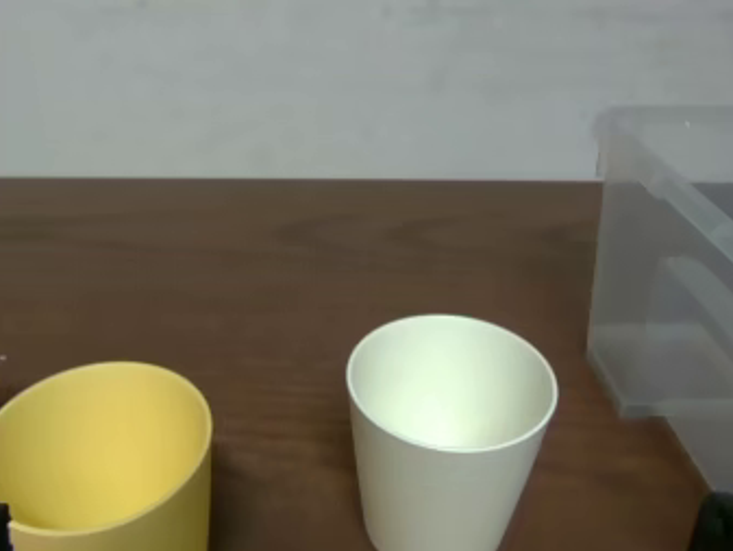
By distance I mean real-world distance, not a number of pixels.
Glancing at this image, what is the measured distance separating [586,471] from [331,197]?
0.326m

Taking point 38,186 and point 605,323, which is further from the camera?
point 38,186

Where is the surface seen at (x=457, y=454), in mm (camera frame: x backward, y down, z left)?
(-225, 57, -29)

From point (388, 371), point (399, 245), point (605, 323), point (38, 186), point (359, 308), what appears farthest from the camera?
point (38, 186)

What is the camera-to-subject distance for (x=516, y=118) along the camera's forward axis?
59.5 cm

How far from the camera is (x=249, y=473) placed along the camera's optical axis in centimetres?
32.3

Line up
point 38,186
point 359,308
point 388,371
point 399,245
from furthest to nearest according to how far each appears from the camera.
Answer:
point 38,186 → point 399,245 → point 359,308 → point 388,371

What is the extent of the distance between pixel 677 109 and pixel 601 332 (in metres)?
0.119

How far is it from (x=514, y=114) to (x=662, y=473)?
13.57 inches

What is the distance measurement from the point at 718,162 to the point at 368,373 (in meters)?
0.218

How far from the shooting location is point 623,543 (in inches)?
11.75

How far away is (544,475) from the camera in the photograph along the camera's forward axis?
0.330 meters

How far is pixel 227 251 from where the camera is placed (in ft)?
1.656

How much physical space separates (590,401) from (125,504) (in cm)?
23.8

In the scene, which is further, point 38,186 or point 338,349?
point 38,186

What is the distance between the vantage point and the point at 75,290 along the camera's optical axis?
17.86 inches

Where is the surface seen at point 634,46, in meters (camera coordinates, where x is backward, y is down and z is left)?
(-0.565, -0.180, -0.210)

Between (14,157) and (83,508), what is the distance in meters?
0.440

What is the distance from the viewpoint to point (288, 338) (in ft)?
1.360

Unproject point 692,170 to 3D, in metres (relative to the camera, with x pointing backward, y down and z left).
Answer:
(-0.360, -0.052, -0.163)

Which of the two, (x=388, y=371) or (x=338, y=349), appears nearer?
(x=388, y=371)

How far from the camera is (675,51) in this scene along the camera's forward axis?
1.858ft

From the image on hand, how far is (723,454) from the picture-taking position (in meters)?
0.301
